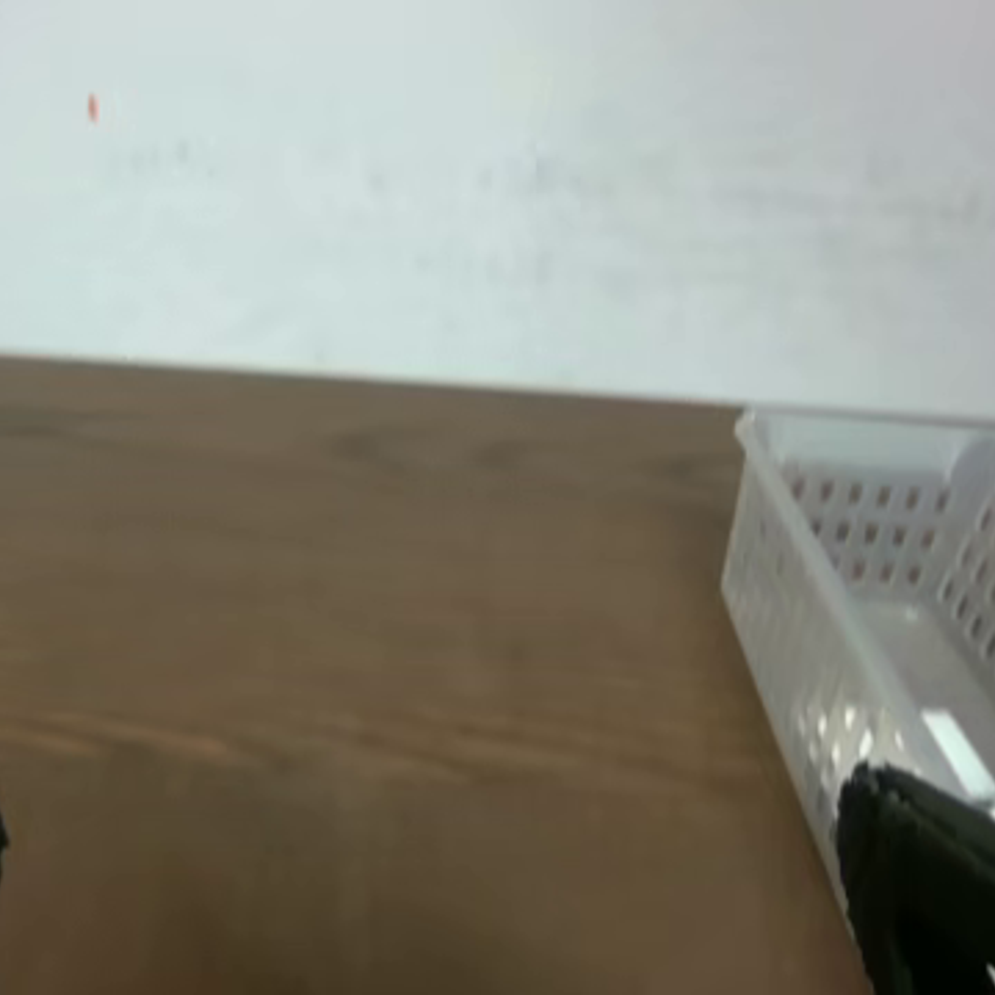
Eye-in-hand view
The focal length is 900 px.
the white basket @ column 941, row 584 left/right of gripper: Right
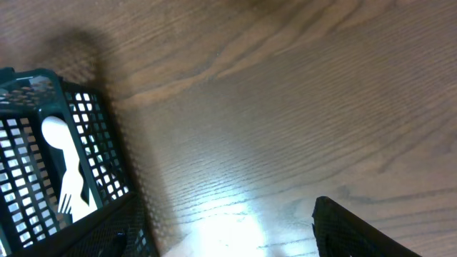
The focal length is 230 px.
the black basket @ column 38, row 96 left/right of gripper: Left
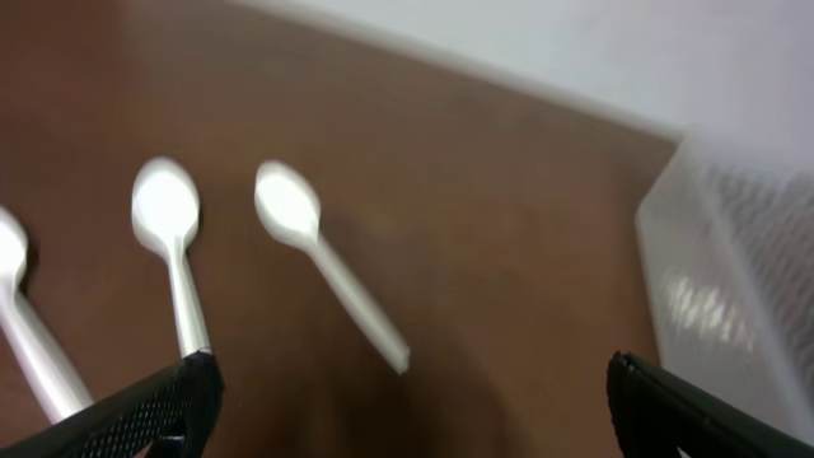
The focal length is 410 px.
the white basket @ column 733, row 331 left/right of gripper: Right
